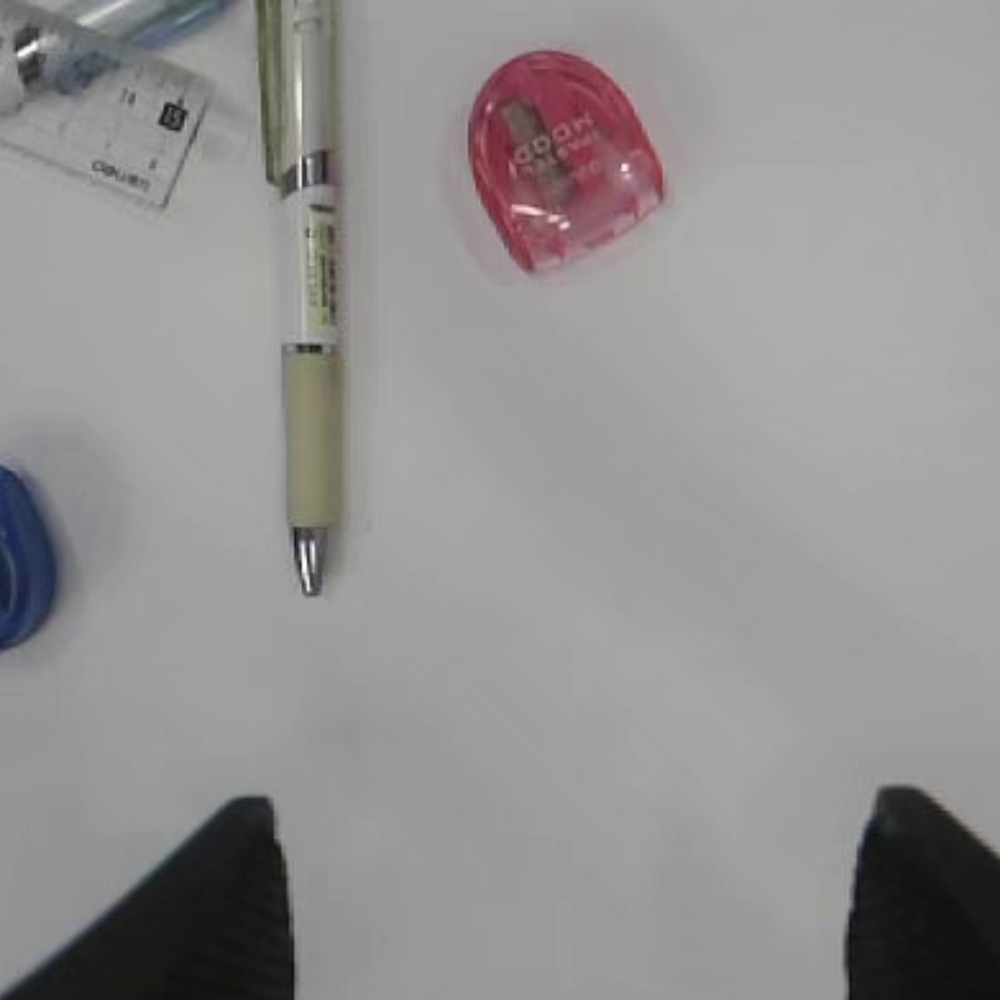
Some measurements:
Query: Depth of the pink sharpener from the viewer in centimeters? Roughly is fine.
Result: 26
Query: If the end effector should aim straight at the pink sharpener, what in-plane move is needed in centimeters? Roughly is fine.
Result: 0 to the right; 4 up
